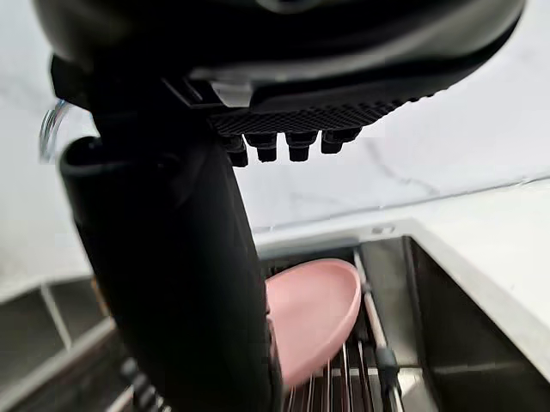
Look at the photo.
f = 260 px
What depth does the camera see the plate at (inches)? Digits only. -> 9.9
